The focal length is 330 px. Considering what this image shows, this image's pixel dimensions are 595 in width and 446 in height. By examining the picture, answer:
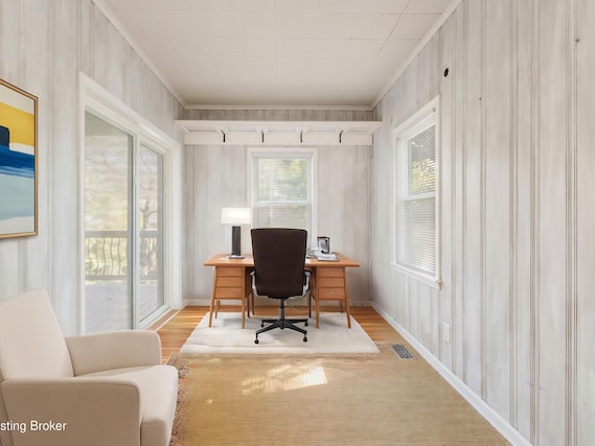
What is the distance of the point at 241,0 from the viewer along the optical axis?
226 centimetres

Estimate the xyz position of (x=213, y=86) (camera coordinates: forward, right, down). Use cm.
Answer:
(376, -97, -158)

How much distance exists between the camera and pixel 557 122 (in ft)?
4.89

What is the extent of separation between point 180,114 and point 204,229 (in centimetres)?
153

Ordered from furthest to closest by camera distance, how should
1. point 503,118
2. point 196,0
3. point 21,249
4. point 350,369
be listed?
point 350,369
point 196,0
point 503,118
point 21,249

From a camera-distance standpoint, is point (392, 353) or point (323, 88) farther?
point (323, 88)

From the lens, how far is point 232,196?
4.41m

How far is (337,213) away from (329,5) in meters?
2.59

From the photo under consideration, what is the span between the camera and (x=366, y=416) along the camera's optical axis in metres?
2.02

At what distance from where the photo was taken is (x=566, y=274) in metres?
1.45

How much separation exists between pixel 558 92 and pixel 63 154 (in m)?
2.55

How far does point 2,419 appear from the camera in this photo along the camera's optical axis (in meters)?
1.18

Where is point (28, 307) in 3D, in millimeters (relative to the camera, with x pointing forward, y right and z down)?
(1381, -1172, 369)

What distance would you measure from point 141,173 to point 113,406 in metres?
2.52

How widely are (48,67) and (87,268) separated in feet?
4.30

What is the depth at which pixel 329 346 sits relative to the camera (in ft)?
10.1

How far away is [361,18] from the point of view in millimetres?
2510

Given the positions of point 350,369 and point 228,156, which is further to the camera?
point 228,156

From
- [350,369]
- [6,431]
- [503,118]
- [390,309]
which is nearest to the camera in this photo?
[6,431]

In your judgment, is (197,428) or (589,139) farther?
(197,428)

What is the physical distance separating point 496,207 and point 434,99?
1.16 meters

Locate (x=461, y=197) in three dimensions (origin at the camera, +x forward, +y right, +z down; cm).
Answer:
(230, 112, -17)

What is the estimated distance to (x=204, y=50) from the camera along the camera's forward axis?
293cm
